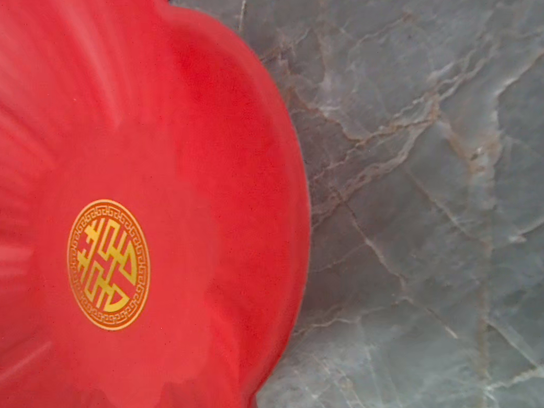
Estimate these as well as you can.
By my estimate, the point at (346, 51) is 12.2 centimetres from the camera.
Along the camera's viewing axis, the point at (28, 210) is 19.6 centimetres out.
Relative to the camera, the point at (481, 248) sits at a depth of 10.3 centimetres.
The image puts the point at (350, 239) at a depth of 11.9 centimetres.
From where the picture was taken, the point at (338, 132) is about 12.2 centimetres away.
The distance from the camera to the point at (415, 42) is 11.3 centimetres.
